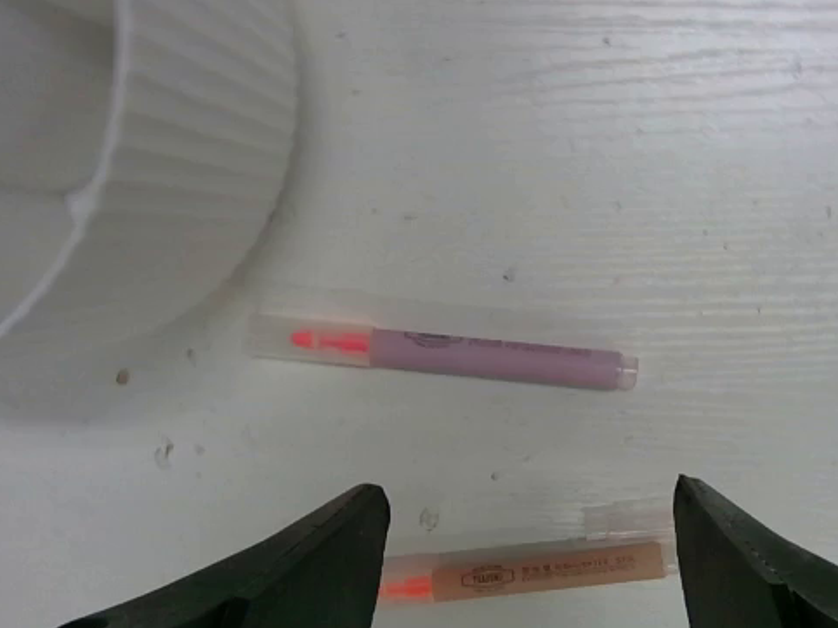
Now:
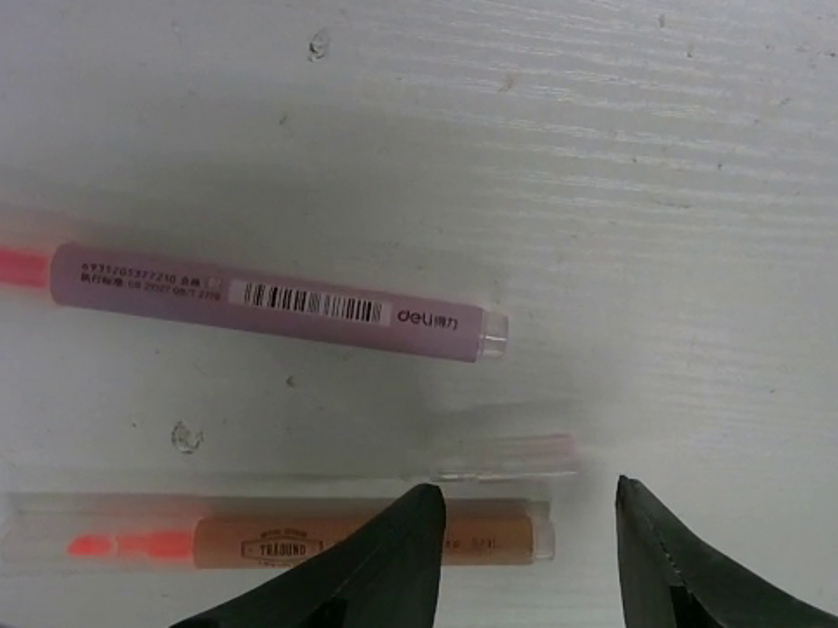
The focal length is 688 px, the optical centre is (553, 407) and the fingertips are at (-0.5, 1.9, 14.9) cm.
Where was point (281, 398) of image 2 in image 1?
[488, 488]
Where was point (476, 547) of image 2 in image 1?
[620, 563]
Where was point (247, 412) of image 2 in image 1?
[466, 496]
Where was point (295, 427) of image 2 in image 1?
[496, 503]
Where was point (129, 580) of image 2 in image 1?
[388, 617]
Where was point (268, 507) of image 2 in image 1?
[477, 555]
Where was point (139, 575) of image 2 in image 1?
[398, 610]
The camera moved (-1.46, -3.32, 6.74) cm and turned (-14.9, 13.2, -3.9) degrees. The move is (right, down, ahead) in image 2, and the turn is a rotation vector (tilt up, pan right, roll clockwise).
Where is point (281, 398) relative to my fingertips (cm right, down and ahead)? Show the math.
Same point in image 1: (488, 488)
Lens distortion: small
Corrected for the turn = (488, 488) rotated by (14.9, -13.2, 3.9) degrees = (321, 296)
Parallax in y = 296 - 398 = -102 px
Pixels from centre = 296 - 407 = -111 px
Depth = (focal length * move down - pixels from centre * move ahead) / parallax = (688 * (-3.32) - (-111) * 6.74) / (-102) = (-2284.16 - (-748.14)) / (-102) = -1536.02 / (-102) = 15.1 cm
Right of the camera = (x - centre x) * depth / focal length = (281 - 553) * 15.1 / 688 = -6.0 cm
Down from the camera = (y - centre y) * depth / focal length = (398 - 407) * 15.1 / 688 = -0.2 cm
Offset = (right, down, depth) - fingertips = (-6.0, -0.2, 15.1) - (-0.5, 1.9, 14.9) = (-5.5, -2.1, 0.2) cm
Would closing now pinch that exact spot? no
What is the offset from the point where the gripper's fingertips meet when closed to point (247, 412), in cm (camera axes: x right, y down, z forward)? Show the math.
Same point in image 1: (466, 496)
Lens distortion: small
Corrected for the turn = (466, 496) rotated by (14.9, -13.2, 3.9) degrees = (296, 303)
Parallax in y = 303 - 412 = -109 px
Pixels from centre = 303 - 407 = -104 px
Depth = (focal length * move down - pixels from centre * move ahead) / parallax = (688 * (-3.32) - (-104) * 6.74) / (-109) = (-2284.16 - (-700.96)) / (-109) = -1583.2 / (-109) = 14.5 cm
Right of the camera = (x - centre x) * depth / focal length = (247 - 553) * 14.5 / 688 = -6.4 cm
Down from the camera = (y - centre y) * depth / focal length = (412 - 407) * 14.5 / 688 = 0.1 cm
Offset = (right, down, depth) - fingertips = (-6.4, 0.1, 14.5) - (-0.5, 1.9, 14.9) = (-5.9, -1.8, -0.4) cm
Would closing now pinch that exact spot? no
